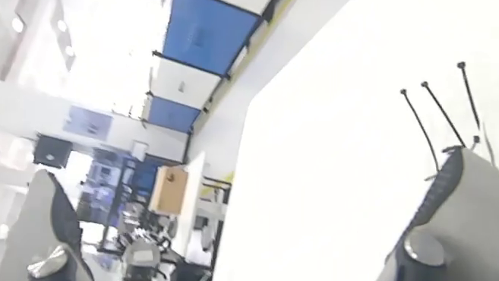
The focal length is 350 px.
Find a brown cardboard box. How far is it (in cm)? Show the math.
Position in the image: (169, 184)
Opposite edges: (164, 214), (173, 167)
Apparent size = √((173 − 164)² + (214 − 167)²) = 48 px
Actual size ≈ 28.5 cm
Distance = focal length × actual size ÷ apparent size = 350 × 28.5 ÷ 48 = 207.8 cm
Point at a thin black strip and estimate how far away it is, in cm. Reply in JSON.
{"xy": [402, 89], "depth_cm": 39.0}
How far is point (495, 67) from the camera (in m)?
0.290
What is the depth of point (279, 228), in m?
0.601
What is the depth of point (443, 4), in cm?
36.5
